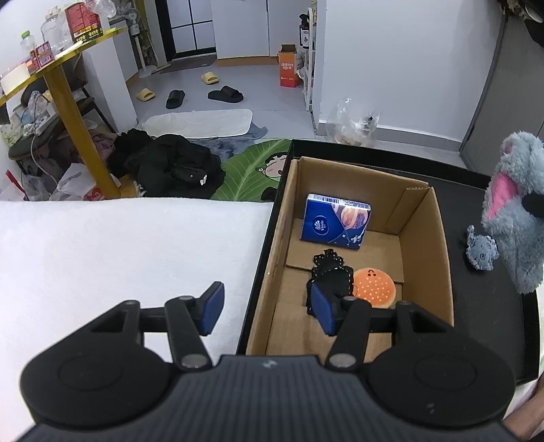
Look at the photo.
The z-distance from the camera to the box @ (427, 238) is 21.8cm.
The z-distance from the camera to the tissue pack @ (335, 221) is 26.3cm.
The z-distance from the camera to the white fleecy cloth @ (119, 252) is 30.3cm.
The z-distance from the camera to the spot at pixel (377, 299) is 21.7cm.
The z-distance from the camera to the spot at pixel (276, 15) is 153.5cm.
The z-distance from the camera to the spot at pixel (149, 48) is 202.9cm.
Along the camera's viewing axis, the spot at pixel (273, 428) is 3.8cm out.
A straight line from the box @ (427, 238) to the white fleecy cloth @ (119, 252) would be 37.6cm long.
